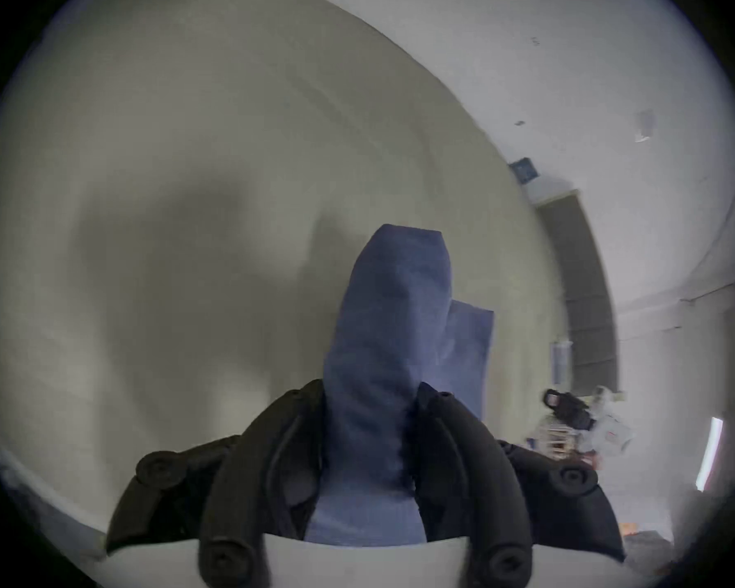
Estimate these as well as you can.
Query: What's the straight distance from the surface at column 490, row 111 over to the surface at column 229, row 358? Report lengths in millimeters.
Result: 1204 mm
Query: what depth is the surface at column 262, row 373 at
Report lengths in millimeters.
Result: 123 mm
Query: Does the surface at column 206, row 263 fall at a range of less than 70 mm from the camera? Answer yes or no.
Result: no
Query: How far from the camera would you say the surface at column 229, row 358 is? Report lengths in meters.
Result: 0.113 m
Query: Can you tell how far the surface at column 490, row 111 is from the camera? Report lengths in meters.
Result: 0.720 m
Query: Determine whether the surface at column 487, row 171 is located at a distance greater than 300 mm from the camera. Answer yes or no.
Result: yes
